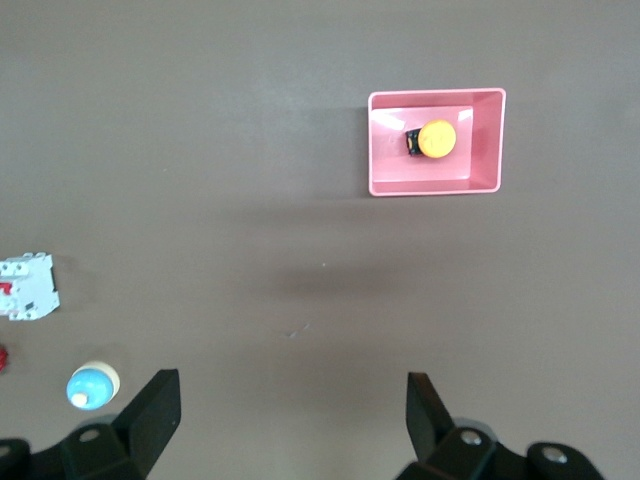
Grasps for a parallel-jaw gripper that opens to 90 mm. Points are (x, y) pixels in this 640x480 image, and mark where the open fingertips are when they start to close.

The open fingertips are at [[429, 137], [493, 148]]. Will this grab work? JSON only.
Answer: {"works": false, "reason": "finger_hits_object"}

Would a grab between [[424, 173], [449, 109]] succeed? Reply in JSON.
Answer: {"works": true}

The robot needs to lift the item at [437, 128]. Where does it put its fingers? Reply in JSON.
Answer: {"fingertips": [[426, 112], [431, 166]]}

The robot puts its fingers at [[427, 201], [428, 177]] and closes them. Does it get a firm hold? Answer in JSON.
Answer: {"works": true}

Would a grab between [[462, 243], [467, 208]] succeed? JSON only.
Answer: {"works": false, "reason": "misses"}

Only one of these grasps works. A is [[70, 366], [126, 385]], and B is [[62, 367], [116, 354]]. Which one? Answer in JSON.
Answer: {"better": "A", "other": "slips"}

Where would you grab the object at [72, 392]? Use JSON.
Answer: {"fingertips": [[74, 363], [119, 399]]}

